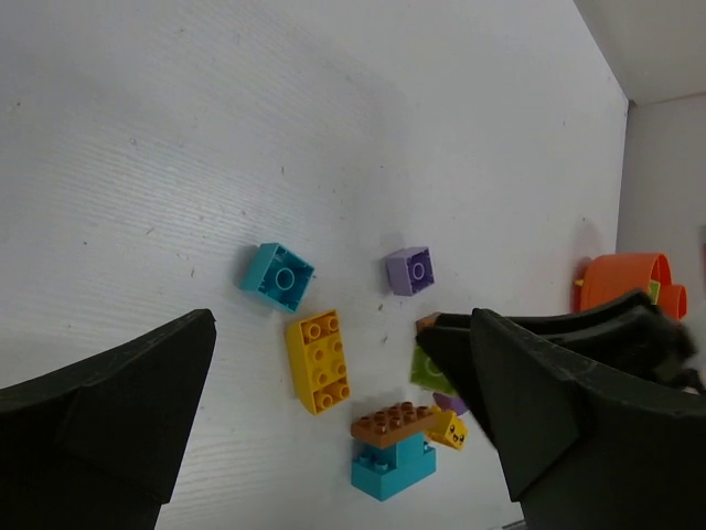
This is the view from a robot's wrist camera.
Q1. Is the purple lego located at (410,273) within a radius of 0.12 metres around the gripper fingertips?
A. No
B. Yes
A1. A

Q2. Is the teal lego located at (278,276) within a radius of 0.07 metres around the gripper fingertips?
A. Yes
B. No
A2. B

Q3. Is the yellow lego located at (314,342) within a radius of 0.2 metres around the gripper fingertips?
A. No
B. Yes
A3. B

